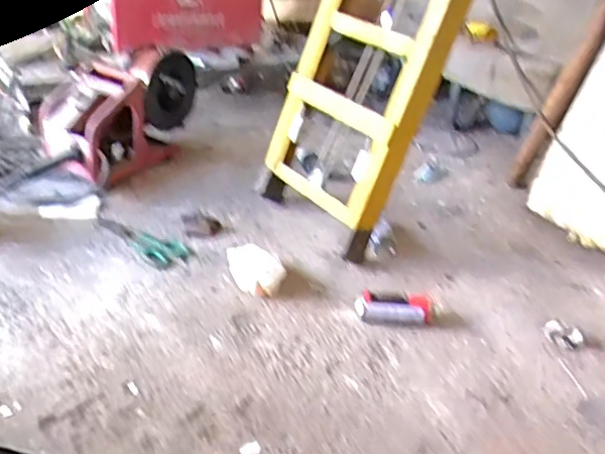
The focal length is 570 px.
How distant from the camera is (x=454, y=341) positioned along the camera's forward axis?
1260 mm

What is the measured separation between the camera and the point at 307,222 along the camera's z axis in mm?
1656

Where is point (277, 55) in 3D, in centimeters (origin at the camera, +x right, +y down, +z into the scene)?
(-12.2, -84.5, 280.2)

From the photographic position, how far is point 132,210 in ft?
5.37

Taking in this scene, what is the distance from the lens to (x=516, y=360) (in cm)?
123.3

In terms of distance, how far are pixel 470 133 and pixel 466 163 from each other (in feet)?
0.82

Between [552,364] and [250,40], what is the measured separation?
1.91m

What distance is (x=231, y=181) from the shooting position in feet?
6.10

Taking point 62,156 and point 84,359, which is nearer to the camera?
point 84,359

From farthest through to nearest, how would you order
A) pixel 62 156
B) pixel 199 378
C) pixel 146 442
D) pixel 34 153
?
pixel 34 153, pixel 62 156, pixel 199 378, pixel 146 442

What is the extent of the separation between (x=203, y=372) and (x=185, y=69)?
3.796 feet

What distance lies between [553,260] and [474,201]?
0.32 meters

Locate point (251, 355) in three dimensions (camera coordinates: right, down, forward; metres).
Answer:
(-0.106, 0.267, 1.179)

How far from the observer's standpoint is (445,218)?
1.74 m

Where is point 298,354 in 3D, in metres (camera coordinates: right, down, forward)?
(-0.007, 0.271, 1.204)

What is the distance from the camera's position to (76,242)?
148.4 cm

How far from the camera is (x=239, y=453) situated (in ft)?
3.18

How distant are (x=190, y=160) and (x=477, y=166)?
1075 mm

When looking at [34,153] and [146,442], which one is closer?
[146,442]

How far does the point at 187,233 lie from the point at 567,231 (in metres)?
1.14

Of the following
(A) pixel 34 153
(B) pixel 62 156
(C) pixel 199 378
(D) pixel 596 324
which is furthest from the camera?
(A) pixel 34 153

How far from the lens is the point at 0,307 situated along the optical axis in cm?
124.1

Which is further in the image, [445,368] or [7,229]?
[7,229]
